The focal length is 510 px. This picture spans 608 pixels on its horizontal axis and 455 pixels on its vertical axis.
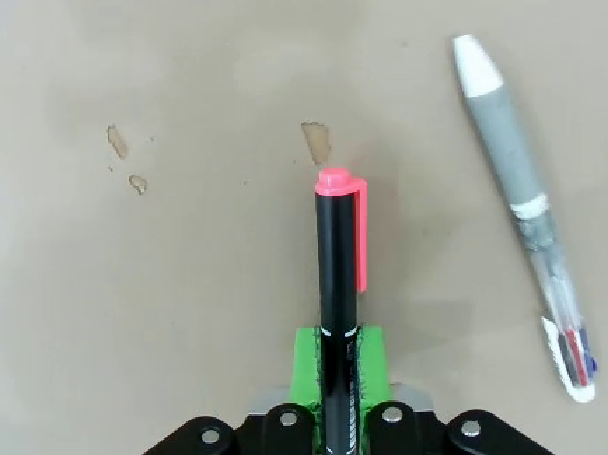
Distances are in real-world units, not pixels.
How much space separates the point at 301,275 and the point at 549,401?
110 mm

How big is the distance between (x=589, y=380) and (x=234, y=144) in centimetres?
15.0

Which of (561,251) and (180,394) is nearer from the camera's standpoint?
(561,251)

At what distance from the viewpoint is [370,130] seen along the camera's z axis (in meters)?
0.14

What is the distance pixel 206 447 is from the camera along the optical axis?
95mm

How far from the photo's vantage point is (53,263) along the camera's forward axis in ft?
0.51

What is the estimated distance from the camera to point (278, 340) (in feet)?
0.53

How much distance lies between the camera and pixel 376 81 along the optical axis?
0.440ft

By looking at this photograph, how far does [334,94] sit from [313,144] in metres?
0.01

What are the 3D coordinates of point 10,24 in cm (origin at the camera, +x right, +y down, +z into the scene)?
(-9.0, -6.1, 12.8)

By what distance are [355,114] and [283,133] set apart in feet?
0.07

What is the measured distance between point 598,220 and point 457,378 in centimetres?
7.3

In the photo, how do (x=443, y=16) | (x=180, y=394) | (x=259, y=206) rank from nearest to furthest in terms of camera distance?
(x=443, y=16)
(x=259, y=206)
(x=180, y=394)

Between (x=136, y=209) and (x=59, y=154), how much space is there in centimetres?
3.0

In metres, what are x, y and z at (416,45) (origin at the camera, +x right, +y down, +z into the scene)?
(0.030, -0.050, 0.130)

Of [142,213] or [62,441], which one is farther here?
[62,441]

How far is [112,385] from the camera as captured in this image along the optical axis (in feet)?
0.56

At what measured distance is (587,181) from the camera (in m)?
0.14

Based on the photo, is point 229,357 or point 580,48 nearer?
point 580,48

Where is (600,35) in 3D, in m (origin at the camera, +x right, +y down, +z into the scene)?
(0.088, -0.058, 0.126)

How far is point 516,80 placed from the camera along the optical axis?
0.435ft

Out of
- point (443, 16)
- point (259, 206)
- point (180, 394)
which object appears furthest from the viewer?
point (180, 394)

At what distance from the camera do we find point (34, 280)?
15.7cm
